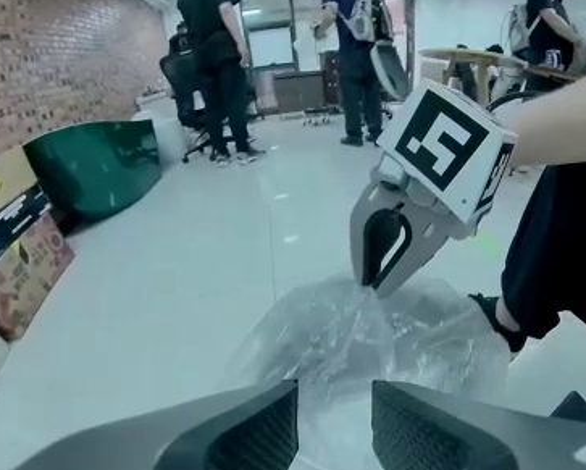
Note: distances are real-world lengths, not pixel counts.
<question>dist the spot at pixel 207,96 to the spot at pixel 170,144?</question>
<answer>Around 0.85m.</answer>
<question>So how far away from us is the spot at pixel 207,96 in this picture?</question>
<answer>Maybe 1.77m.</answer>
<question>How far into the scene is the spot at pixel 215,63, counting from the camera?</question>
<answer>Around 1.55m.</answer>
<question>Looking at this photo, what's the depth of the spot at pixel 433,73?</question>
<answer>Depth: 3.93m.</answer>
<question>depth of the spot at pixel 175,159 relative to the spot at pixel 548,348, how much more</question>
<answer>The spot at pixel 175,159 is farther by 2.07m.</answer>
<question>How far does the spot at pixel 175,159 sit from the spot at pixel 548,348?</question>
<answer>roughly 3.00m</answer>
